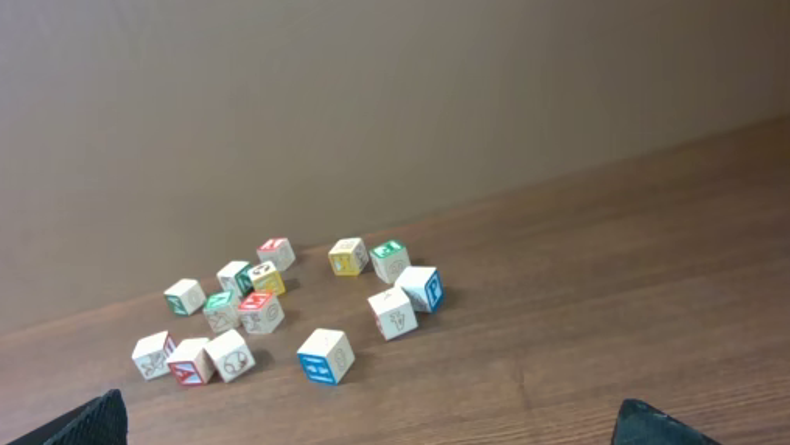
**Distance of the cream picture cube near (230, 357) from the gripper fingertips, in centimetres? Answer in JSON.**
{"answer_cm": 36.8}

